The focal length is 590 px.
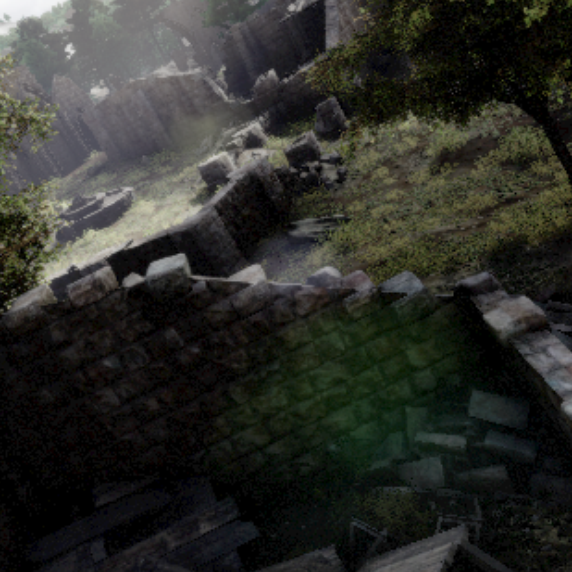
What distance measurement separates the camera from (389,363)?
11028mm

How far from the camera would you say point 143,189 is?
35484mm

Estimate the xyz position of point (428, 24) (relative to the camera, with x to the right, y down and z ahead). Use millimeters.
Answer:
(2984, -5522, 11993)

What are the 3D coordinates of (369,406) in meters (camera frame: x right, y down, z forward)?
(1.44, 2.05, 11.26)

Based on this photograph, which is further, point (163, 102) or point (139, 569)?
point (163, 102)

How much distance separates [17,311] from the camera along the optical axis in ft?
32.4

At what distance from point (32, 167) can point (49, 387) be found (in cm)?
4081

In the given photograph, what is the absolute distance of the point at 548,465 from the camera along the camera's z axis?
393 inches

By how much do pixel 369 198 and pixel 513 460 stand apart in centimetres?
1398

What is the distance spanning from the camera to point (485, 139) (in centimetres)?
2218

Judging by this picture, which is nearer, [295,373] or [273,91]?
[295,373]

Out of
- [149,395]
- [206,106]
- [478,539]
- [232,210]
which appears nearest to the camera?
[478,539]

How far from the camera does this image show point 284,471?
453 inches

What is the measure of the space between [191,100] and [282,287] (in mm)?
32889

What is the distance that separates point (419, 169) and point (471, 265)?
8214 millimetres

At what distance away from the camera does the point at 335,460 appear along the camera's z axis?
11358mm

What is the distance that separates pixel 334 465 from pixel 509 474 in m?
3.05

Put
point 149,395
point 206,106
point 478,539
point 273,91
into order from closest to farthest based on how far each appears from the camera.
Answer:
point 478,539 → point 149,395 → point 273,91 → point 206,106

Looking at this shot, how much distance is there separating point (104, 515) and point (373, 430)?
4983mm

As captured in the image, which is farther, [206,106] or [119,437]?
[206,106]

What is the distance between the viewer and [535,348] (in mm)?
9294

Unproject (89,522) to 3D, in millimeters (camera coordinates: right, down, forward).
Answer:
(-3466, 4023, 10877)

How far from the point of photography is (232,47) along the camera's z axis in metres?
46.2
